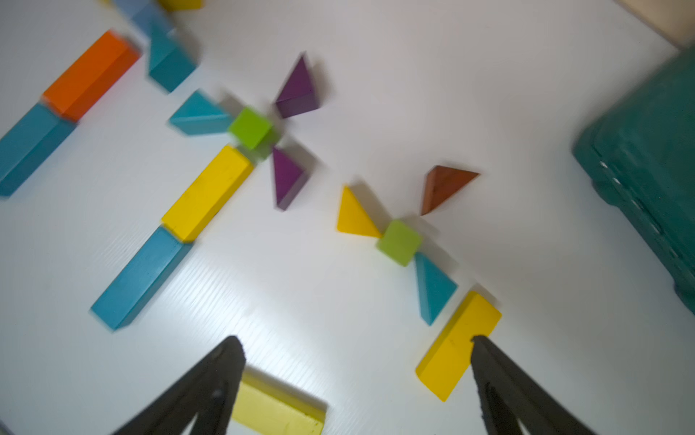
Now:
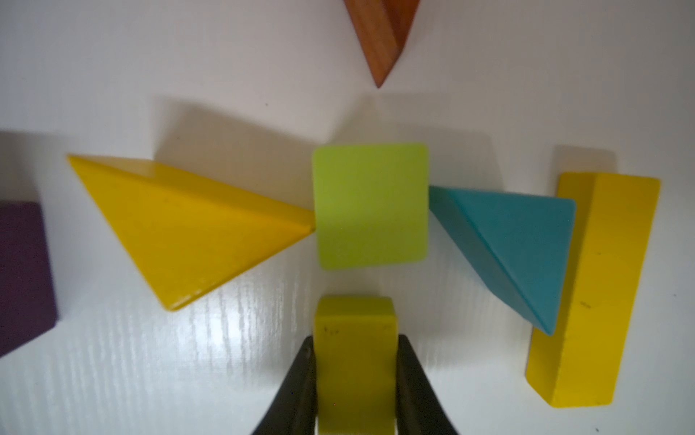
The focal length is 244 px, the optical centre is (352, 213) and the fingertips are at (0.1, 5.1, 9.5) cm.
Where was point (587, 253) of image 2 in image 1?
[461, 321]
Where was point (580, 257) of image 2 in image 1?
[457, 321]
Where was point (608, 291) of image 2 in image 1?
[463, 345]
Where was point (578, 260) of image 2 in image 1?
[456, 322]
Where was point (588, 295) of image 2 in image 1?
[455, 339]
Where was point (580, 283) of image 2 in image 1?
[453, 332]
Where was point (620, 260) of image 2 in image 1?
[473, 335]
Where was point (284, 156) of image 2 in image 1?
[379, 215]
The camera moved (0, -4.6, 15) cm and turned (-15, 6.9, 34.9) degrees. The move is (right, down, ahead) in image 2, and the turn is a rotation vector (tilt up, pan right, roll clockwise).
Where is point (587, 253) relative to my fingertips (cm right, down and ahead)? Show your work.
Same point in image 1: (461, 321)
Lens distortion: small
Corrected for the turn = (461, 321) rotated by (15, -6.9, -34.9) degrees = (445, 187)
Disparity in x = 445 - 587 = -142 px
Pixels from centre = 445 - 352 = 93 px
Depth = (focal length × move right - pixels from centre × move ahead) / disparity = (244 × 0 - 93 × 15) / (-142) = (0 - 1395) / (-142) = -1395 / (-142) = 9.8 cm
Right of the camera = (x - centre x) × depth / focal length = (587 - 352) × 9.8 / 244 = 9.4 cm
Down from the camera = (y - centre y) × depth / focal length = (253 - 213) × 9.8 / 244 = 1.6 cm
Offset = (right, down, depth) - fingertips = (9.4, 1.6, 9.8) - (0.1, 5.1, 9.5) = (9.3, -3.5, 0.3) cm
Between the fingers? no
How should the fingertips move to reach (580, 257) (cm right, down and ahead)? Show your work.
Same point in image 1: (457, 321)
Lens distortion: small
Corrected for the turn = (457, 321) rotated by (15, -6.9, -34.9) degrees = (442, 189)
Disparity in x = 442 - 580 = -138 px
Pixels from centre = 442 - 352 = 90 px
Depth = (focal length × move right - pixels from centre × move ahead) / disparity = (244 × 0 - 90 × 15) / (-138) = (0 - 1350) / (-138) = -1350 / (-138) = 9.8 cm
Right of the camera = (x - centre x) × depth / focal length = (580 - 352) × 9.8 / 244 = 9.2 cm
Down from the camera = (y - centre y) × depth / focal length = (257 - 213) × 9.8 / 244 = 1.8 cm
Offset = (right, down, depth) - fingertips = (9.2, 1.8, 9.8) - (0.1, 5.1, 9.5) = (9.1, -3.3, 0.3) cm
Between the fingers? no
